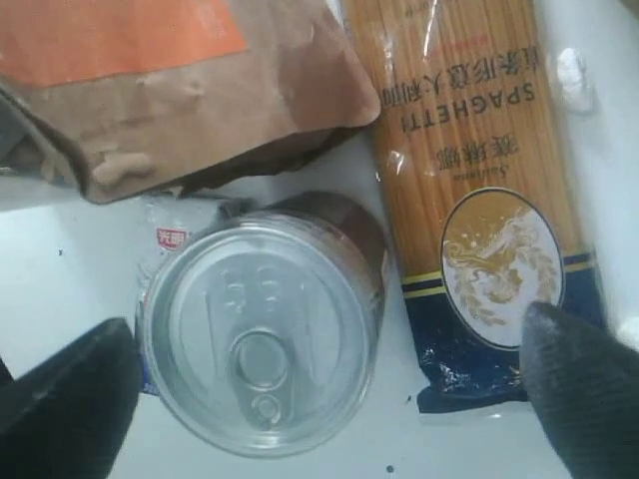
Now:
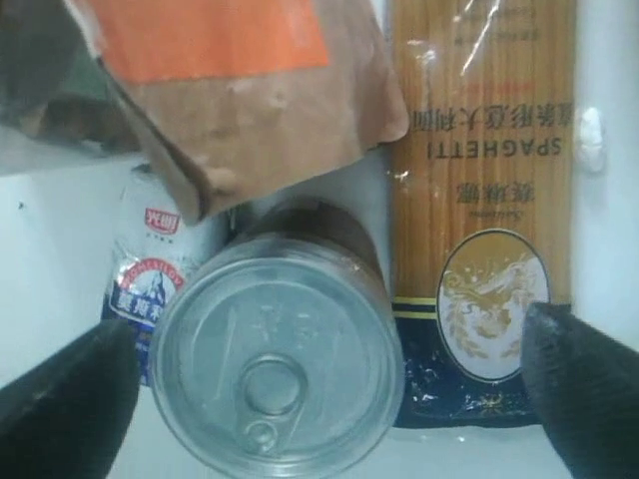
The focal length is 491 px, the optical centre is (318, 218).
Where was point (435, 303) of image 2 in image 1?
[441, 276]
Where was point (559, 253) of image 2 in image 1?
[558, 201]
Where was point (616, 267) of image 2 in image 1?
[634, 208]
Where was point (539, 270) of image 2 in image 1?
[540, 223]
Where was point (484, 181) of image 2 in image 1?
[462, 142]
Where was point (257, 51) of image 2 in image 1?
[165, 48]
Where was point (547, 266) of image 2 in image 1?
[548, 217]
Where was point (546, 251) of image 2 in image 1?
[543, 202]
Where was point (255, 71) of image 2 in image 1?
[165, 65]
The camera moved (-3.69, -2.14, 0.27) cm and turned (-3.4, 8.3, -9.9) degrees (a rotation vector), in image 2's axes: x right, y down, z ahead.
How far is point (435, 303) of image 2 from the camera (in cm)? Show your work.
Same point in image 1: (441, 276)
Lens distortion: small
Corrected for the turn = (441, 276) rotated by (3.4, -8.3, 9.9) degrees = (358, 259)
Shift in x = 358 - 435 = -77 px
Pixels from centre = 358 - 318 = 40 px
Depth = (focal length · move right - pixels from centre · move ahead) / shift = (491 · (-3.69) - 40 · 0.27) / (-77) = (-1811.79 - 10.8) / (-77) = -1822.59 / (-77) = 23.7 cm
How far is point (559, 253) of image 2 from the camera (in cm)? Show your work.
Same point in image 1: (558, 201)
Lens distortion: small
Corrected for the turn = (558, 201) rotated by (3.4, -8.3, 9.9) degrees = (478, 207)
Shift in x = 478 - 559 = -81 px
Pixels from centre = 478 - 318 = 160 px
Depth = (focal length · move right - pixels from centre · move ahead) / shift = (491 · (-3.69) - 160 · 0.27) / (-81) = (-1811.79 - 43.2) / (-81) = -1854.99 / (-81) = 22.9 cm
